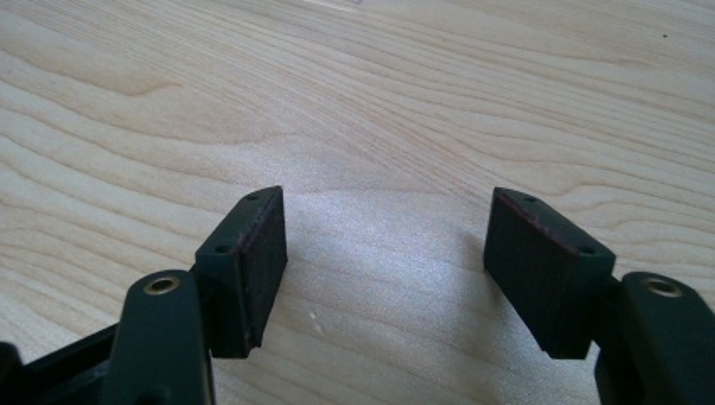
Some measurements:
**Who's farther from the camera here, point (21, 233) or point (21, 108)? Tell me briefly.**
Point (21, 108) is farther.

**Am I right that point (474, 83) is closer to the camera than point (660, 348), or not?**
no

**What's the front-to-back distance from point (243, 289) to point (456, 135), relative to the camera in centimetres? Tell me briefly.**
I'd say 6.7 cm.

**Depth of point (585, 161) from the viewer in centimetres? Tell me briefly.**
Its depth is about 12.9 cm.

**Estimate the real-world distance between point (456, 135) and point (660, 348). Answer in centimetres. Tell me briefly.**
About 9.4 cm.

